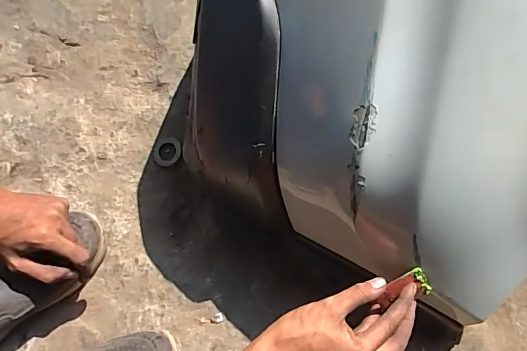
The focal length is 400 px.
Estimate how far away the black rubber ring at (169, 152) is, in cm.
59.8
